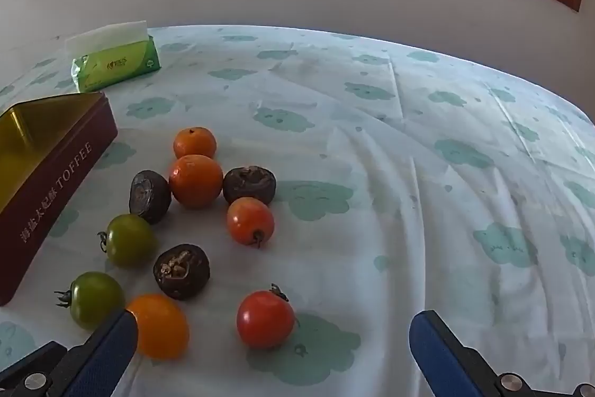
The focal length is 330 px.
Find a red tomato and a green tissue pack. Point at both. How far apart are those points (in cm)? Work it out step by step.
Red tomato: at (266, 315), depth: about 16.3 cm
Green tissue pack: at (110, 54), depth: about 39.7 cm
Difference in the image plane: about 37.4 cm
Depth difference = 39.7 - 16.3 = 23.4 cm
Straight-line distance = sqrt(difference in the image plane^2 + depth difference^2) = sqrt(37.4^2 + 23.4^2) = 44.1 cm
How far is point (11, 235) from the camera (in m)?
0.188
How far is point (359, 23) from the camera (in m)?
0.718
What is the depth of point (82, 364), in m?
0.070
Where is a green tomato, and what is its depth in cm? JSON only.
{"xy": [128, 241], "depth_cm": 19.2}
